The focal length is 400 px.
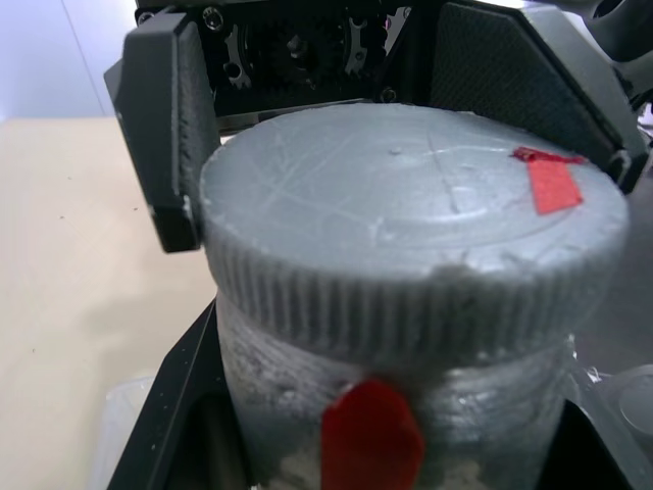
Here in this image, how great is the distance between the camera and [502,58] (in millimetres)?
70

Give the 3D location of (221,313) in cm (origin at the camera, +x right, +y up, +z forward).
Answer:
(-1.5, -1.0, 6.0)

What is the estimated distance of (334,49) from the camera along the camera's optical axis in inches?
3.99

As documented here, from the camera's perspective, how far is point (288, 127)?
66 mm

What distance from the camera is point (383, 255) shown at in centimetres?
4.8

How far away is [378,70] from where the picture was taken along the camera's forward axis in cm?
10.5

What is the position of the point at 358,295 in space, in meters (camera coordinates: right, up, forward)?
(0.004, -0.006, 0.048)

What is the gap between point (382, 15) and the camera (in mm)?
97

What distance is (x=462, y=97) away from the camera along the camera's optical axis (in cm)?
8.6

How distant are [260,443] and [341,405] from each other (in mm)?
15

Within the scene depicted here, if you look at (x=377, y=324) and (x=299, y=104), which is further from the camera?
(x=299, y=104)

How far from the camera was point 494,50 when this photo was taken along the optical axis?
0.071 m

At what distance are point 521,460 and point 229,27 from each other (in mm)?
103

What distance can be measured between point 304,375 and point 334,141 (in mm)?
35

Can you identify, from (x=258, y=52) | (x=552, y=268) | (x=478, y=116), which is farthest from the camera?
(x=258, y=52)

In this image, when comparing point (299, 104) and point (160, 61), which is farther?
point (299, 104)

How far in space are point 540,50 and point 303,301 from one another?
0.053 meters

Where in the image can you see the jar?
[407,428]
